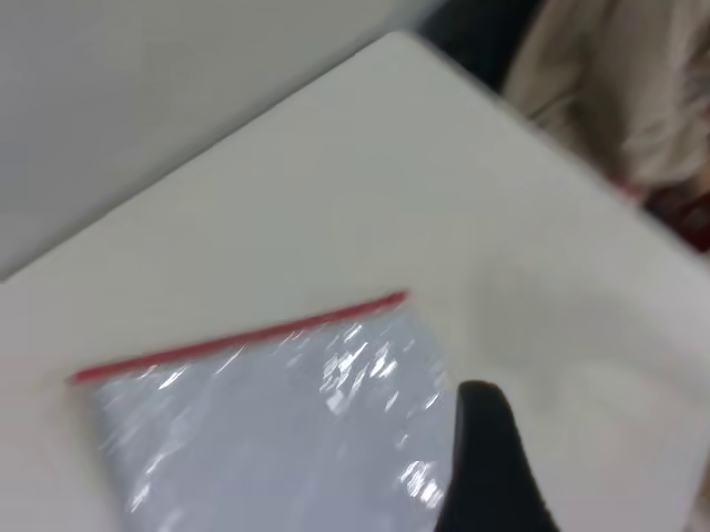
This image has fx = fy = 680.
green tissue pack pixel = Not visible.
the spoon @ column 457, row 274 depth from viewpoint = Not in view.
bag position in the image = column 255, row 432
